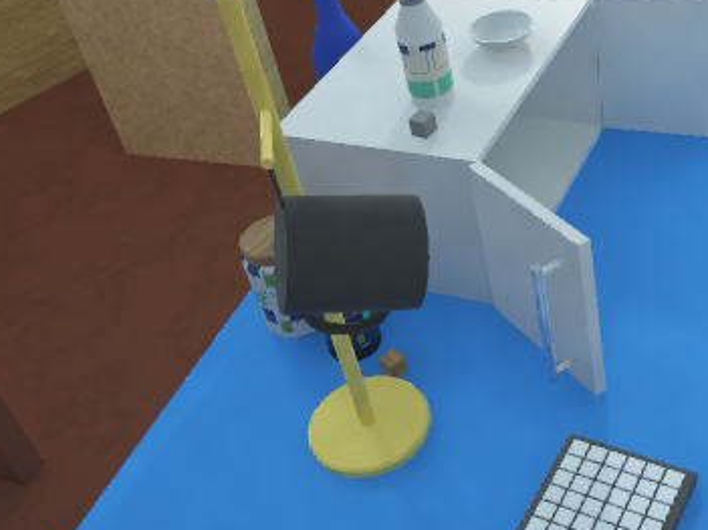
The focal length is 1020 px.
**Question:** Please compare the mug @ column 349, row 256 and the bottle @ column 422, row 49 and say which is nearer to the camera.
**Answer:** The mug.

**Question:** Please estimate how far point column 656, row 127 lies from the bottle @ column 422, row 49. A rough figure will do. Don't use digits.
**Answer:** Forty-three centimetres.

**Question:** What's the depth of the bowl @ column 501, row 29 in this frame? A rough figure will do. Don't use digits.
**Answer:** One hundred twenty-three centimetres.

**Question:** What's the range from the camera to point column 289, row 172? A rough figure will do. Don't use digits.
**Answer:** Eighty-six centimetres.

